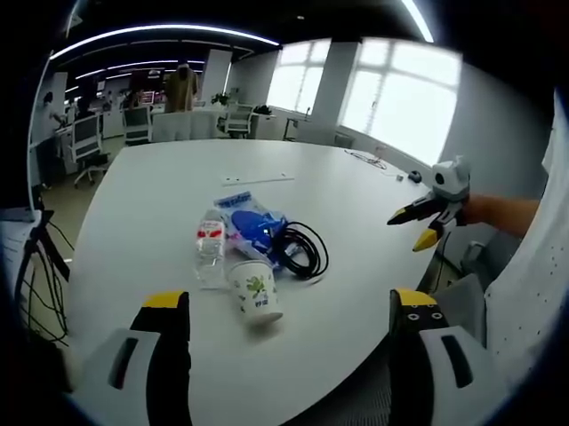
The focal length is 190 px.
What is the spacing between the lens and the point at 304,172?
32.52 inches

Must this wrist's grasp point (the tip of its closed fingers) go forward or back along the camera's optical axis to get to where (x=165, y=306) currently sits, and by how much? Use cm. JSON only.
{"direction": "back", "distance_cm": 4.9}

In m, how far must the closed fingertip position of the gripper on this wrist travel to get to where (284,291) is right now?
0.20

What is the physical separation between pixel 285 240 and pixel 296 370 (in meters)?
0.25

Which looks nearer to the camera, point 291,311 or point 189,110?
point 291,311

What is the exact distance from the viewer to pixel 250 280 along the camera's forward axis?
23.4cm

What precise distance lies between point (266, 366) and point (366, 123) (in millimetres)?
3031

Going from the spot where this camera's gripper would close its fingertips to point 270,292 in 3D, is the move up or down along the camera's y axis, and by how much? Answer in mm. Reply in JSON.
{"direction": "down", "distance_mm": 58}

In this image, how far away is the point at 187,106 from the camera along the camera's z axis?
6.795 ft

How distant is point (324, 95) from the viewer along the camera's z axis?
288.3cm

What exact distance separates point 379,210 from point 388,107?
2352mm

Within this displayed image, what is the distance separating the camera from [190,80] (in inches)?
73.46

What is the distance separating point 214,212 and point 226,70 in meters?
6.17

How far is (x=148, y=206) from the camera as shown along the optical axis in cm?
38.2

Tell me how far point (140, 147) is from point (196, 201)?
2.207ft

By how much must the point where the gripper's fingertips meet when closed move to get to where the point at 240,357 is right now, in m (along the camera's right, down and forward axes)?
(-0.062, 0.143, 0.062)

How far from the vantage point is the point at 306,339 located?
230mm

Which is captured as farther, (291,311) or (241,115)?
(241,115)

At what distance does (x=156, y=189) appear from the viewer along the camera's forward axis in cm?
45.2

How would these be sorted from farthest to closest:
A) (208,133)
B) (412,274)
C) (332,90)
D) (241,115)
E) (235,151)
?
(241,115), (332,90), (208,133), (235,151), (412,274)

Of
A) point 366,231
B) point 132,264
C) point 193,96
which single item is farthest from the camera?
point 193,96

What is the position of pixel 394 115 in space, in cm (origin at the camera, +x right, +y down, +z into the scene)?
(148.4, -135.7, 210.3)

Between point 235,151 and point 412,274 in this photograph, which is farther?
point 235,151

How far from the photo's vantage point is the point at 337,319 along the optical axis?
269 mm

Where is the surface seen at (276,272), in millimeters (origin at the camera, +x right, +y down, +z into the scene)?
(-23, 113, 331)

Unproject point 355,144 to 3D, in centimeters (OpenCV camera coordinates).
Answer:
(103.4, -106.1, 269.9)

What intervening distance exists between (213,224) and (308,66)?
13.681 ft
